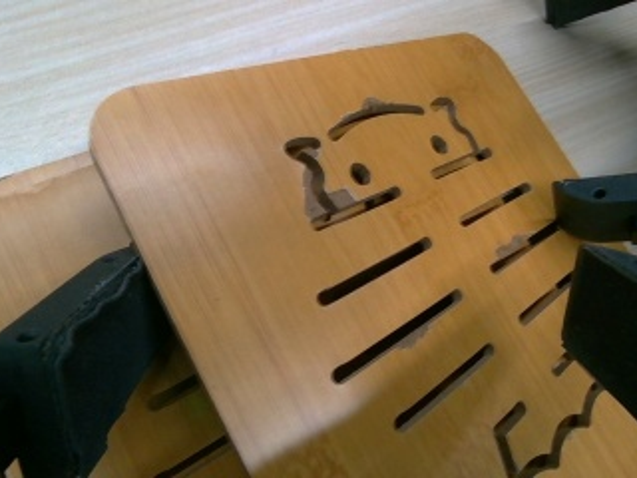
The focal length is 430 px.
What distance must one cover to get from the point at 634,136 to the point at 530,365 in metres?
0.12

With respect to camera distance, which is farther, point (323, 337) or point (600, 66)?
point (600, 66)

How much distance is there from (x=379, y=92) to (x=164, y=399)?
0.09 m

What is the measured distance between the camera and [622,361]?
0.247 feet

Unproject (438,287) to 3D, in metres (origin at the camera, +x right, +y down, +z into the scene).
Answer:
(0.029, 0.012, 0.102)

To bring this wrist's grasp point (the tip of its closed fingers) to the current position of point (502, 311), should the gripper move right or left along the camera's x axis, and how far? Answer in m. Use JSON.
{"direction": "right", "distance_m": 0.034}

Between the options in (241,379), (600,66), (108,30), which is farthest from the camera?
(600,66)

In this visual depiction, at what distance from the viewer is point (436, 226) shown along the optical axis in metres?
0.11

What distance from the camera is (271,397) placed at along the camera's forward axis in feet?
0.26

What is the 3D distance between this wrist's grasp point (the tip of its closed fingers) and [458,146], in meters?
0.04

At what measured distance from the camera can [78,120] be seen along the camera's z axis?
12.0 cm

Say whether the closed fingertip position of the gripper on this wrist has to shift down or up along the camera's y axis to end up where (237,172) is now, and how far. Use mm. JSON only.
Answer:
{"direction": "up", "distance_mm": 21}

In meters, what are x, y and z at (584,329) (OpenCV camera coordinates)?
(0.052, 0.018, 0.084)

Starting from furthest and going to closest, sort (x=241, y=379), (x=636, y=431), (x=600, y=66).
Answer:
1. (x=600, y=66)
2. (x=636, y=431)
3. (x=241, y=379)

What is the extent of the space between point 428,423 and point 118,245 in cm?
7.9

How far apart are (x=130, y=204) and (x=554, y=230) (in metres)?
0.12

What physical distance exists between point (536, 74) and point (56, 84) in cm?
16.1

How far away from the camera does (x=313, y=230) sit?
0.09m

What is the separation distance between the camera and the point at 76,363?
0.06m

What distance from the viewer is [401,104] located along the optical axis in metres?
0.12

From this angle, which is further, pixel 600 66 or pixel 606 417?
pixel 600 66

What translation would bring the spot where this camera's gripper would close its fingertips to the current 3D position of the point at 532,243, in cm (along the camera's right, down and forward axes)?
(4.9, -0.5, 0.9)

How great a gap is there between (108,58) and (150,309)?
3.38 inches

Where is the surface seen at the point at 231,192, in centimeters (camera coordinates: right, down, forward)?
(-1.8, -1.0, 9.0)

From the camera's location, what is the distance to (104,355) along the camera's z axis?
0.07 m

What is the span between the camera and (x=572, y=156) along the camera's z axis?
151 millimetres

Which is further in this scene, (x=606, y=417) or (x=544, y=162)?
(x=544, y=162)
